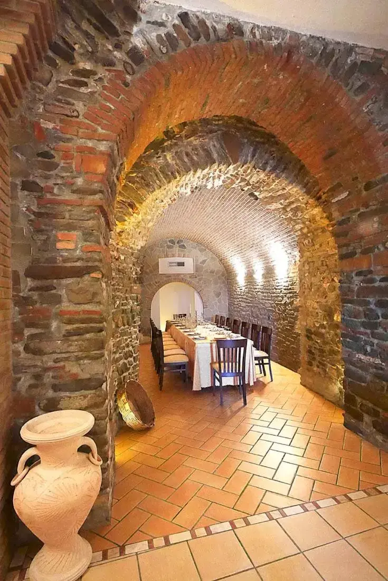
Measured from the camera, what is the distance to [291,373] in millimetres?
5629

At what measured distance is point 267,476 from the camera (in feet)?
7.73

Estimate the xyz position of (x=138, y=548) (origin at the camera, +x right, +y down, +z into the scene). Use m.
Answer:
(-0.32, 1.49, 1.71)

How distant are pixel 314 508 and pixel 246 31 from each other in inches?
138

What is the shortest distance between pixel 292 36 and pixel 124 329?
3301mm

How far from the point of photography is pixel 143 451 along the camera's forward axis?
2.82 m

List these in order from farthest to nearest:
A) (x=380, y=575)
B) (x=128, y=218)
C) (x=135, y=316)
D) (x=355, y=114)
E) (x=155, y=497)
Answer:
(x=135, y=316)
(x=128, y=218)
(x=355, y=114)
(x=155, y=497)
(x=380, y=575)

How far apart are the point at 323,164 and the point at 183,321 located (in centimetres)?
535

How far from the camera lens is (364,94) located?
2549mm

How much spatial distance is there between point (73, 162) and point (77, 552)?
7.39 ft

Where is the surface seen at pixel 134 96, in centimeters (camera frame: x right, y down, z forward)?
(-41, -133, 203)

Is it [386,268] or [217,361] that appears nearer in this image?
[386,268]

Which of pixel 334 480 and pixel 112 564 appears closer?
pixel 112 564

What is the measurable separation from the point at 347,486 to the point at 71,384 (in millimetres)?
2130

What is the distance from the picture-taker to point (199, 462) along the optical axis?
259 cm

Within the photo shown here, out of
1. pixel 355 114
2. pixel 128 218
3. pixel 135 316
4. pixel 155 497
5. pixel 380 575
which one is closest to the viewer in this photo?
pixel 380 575

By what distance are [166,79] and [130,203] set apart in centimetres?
151

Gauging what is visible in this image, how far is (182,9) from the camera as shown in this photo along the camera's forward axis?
2143mm

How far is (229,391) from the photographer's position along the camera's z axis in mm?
4613

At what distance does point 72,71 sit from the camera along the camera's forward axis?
1.91 meters

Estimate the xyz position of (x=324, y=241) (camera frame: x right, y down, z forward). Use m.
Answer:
(1.85, -0.69, 4.18)

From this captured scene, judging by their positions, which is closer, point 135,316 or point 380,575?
point 380,575

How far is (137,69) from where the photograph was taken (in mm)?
2035
